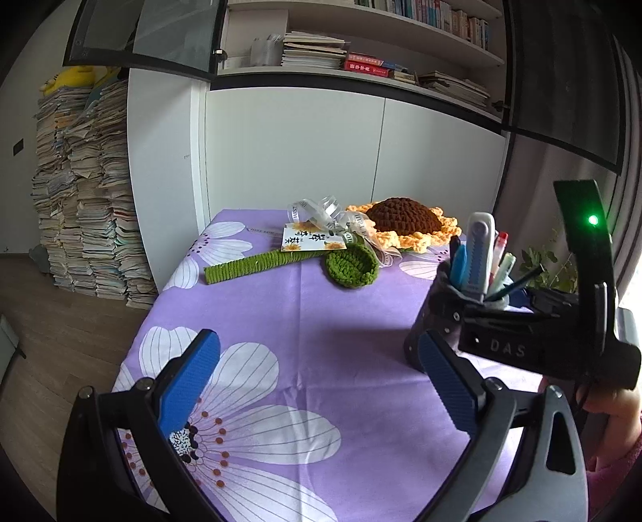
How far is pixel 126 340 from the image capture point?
2.424ft

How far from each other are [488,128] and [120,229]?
1.449 m

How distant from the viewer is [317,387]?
0.640 ft

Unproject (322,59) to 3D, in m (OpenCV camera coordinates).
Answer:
(0.001, -0.605, 0.550)

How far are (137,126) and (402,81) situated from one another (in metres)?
0.825

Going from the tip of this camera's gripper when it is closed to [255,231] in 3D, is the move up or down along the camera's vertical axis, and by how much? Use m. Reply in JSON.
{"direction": "up", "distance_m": 0.092}

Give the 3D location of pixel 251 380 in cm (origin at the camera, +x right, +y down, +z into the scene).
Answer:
(-6.2, 10.3, 19.2)

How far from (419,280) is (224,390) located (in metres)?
0.299

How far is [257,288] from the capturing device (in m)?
0.302

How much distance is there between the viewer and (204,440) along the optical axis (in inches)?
5.37

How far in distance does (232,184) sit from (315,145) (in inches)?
10.74

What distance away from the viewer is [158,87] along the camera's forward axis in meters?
0.429

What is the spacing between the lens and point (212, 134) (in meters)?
0.588

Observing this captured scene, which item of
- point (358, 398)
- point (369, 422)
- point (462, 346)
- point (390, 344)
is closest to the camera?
point (462, 346)

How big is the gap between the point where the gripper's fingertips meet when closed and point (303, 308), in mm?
152

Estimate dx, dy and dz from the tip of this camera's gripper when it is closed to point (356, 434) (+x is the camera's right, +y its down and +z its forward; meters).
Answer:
(0.027, 0.101, 0.028)

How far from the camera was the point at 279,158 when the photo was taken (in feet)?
2.153

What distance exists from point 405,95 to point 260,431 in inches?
32.76

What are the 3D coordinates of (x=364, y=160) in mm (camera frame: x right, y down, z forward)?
(124, -303, 685)

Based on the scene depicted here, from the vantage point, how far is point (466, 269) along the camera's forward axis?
170mm

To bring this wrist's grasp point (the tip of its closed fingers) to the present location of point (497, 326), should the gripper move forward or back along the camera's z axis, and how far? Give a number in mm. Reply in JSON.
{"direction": "back", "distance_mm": 26}

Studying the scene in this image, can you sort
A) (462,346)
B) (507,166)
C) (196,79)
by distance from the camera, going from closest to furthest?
1. (462,346)
2. (196,79)
3. (507,166)

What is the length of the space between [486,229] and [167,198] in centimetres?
76.1

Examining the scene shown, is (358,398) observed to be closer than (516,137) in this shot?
Yes

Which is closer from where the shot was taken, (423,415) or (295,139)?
(423,415)

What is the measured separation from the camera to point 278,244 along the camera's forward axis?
15.92 inches

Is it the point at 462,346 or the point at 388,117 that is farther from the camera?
the point at 388,117
